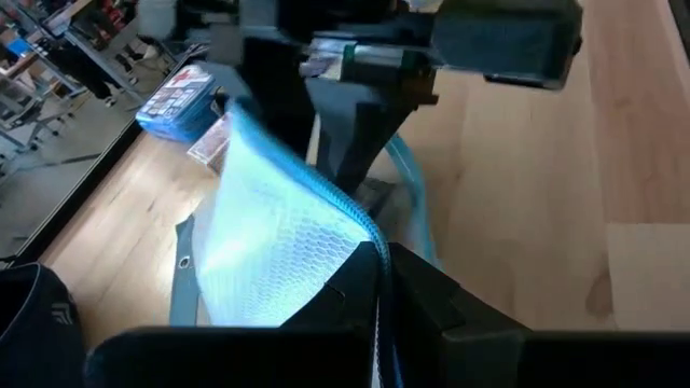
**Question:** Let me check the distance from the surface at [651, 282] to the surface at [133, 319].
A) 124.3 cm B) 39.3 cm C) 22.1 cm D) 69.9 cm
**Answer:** B) 39.3 cm

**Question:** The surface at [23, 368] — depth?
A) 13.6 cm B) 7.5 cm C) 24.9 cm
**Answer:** C) 24.9 cm

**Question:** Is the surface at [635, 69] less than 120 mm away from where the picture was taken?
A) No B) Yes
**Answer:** A) No

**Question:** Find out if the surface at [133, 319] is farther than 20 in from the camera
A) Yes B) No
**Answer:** B) No

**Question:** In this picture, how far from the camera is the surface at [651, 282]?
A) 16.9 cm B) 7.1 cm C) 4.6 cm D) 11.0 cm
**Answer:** A) 16.9 cm

